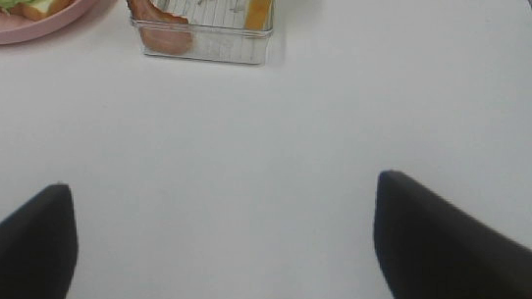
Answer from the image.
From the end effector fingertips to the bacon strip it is three hundred fifty millimetres.
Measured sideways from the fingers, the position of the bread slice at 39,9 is one hundred sixty-eight millimetres left.
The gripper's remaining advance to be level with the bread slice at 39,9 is three hundred eighty-five millimetres.
